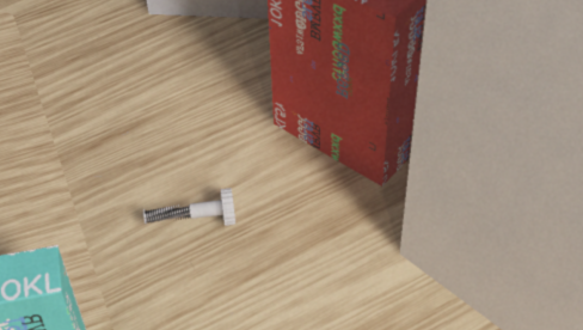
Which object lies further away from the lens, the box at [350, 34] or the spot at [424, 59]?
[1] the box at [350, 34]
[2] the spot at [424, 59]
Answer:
[1]
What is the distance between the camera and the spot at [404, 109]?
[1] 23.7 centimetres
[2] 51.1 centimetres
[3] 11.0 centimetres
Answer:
[2]
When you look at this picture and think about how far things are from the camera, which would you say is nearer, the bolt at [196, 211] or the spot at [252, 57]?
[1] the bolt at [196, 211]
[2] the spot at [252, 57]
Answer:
[1]
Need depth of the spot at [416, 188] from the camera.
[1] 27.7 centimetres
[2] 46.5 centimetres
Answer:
[2]
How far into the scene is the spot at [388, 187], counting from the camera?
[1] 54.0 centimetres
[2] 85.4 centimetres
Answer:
[1]
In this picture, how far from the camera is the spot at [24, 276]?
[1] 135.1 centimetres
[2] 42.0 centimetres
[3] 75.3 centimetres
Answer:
[2]
